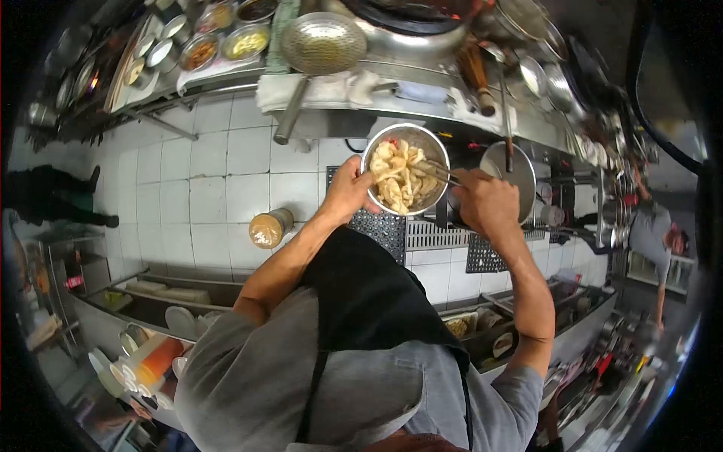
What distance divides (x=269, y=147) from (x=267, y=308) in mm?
1085

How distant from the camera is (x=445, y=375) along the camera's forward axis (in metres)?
0.21

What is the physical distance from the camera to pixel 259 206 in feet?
4.06

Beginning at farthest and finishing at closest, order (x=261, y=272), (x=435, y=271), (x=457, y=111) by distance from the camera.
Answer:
1. (x=435, y=271)
2. (x=457, y=111)
3. (x=261, y=272)

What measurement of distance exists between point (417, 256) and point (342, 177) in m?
1.15

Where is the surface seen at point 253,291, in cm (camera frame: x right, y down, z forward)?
(-17.7, 12.5, 35.0)

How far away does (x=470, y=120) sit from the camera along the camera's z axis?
1.857 ft

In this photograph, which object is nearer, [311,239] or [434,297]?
[311,239]

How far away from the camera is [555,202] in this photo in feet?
4.67

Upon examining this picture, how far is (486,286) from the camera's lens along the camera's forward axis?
4.645 ft

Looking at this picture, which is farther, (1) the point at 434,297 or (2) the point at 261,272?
(1) the point at 434,297

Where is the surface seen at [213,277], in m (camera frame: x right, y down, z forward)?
(-0.855, 0.354, 1.150)

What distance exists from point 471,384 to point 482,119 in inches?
25.36

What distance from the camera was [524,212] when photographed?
103.0cm

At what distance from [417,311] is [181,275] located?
1445 millimetres

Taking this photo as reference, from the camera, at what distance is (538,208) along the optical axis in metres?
1.28

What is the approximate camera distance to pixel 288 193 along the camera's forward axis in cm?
128.1

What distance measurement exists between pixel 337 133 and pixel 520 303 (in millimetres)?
1233

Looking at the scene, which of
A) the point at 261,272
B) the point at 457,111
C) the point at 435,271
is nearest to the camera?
the point at 261,272

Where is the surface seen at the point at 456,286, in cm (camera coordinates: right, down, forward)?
(66.1, 45.7, 141.2)

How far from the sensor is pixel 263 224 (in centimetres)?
94.1

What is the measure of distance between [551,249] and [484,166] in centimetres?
116.4
